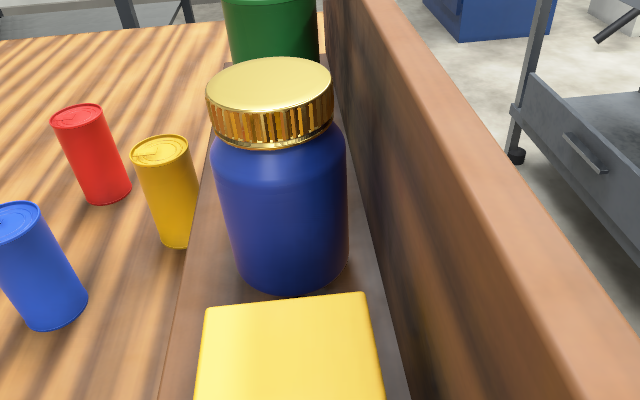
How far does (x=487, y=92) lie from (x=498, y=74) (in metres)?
0.264

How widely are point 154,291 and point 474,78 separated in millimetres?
2707

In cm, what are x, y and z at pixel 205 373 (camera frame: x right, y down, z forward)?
(-3.7, 5.6, 15.1)

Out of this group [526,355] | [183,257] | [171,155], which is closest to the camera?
[526,355]

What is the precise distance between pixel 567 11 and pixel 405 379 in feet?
13.836

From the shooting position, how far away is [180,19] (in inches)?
161.52

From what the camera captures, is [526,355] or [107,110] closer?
[526,355]

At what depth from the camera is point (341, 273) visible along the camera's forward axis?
0.261 m

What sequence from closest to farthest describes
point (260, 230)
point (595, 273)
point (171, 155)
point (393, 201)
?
1. point (393, 201)
2. point (260, 230)
3. point (171, 155)
4. point (595, 273)

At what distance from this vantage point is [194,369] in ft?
0.720

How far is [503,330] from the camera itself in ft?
0.298

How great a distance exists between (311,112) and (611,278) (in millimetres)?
1719

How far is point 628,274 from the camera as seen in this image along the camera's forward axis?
1.577 meters

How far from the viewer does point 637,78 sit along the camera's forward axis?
2688mm

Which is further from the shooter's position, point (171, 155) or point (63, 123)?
point (63, 123)

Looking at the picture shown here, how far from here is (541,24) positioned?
1.748m

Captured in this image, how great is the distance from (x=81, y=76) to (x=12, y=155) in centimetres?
30.1

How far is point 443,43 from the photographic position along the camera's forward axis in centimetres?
328.7

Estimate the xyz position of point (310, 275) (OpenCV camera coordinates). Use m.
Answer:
(-0.005, 0.039, 0.238)

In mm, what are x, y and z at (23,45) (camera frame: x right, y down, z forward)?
(-733, -382, 1152)

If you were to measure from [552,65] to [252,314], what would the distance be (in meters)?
3.218

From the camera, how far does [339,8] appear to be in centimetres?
32.7
